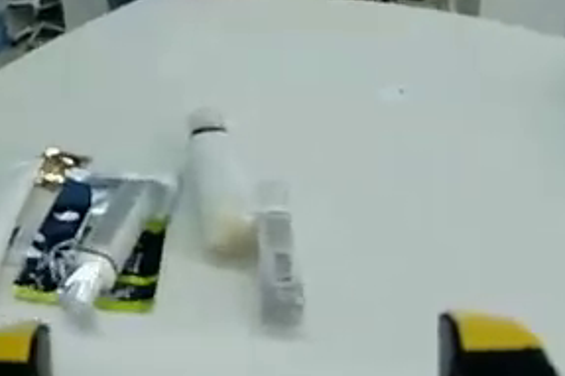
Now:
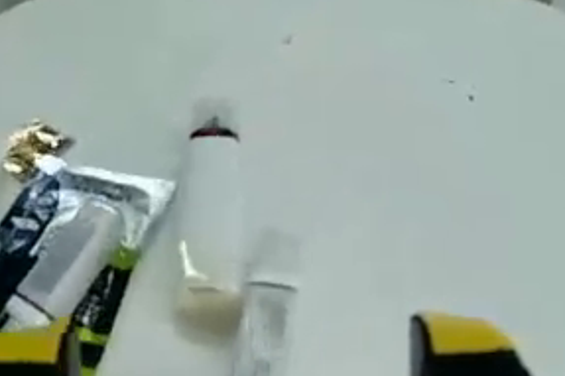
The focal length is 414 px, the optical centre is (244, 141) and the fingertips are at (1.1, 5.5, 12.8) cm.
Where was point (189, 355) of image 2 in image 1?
[224, 275]
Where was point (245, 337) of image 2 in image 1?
[262, 250]
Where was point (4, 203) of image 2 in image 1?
[44, 206]
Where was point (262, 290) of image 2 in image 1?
[269, 216]
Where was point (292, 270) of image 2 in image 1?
[286, 203]
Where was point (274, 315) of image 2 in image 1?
[282, 229]
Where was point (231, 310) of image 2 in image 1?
[249, 235]
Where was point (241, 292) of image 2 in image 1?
[255, 220]
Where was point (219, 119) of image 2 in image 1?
[210, 121]
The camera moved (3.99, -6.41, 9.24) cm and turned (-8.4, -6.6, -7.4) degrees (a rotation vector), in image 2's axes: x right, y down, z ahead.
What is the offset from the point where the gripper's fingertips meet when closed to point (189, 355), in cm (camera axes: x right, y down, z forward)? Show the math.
Match in image 1: (224, 275)
Lens distortion: too large to triangulate
Depth ≈ 20.5 cm
Right of the camera ≈ -3.0 cm
Down from the camera ≈ 11.8 cm
Offset = (right, down, depth) − fingertips = (-3.0, 11.8, 20.5) − (1.1, 5.5, 12.8) = (-4.1, 6.3, 7.7) cm
Would the fingertips close on that exact spot? no
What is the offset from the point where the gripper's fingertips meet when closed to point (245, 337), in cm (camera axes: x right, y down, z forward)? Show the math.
Match in image 1: (262, 250)
Lens distortion: too large to triangulate
Depth ≈ 18.8 cm
Right of the camera ≈ 0.0 cm
Down from the camera ≈ 9.7 cm
Offset = (right, down, depth) − fingertips = (0.0, 9.7, 18.8) − (1.1, 5.5, 12.8) = (-1.1, 4.2, 6.0) cm
Would the fingertips close on that exact spot? no
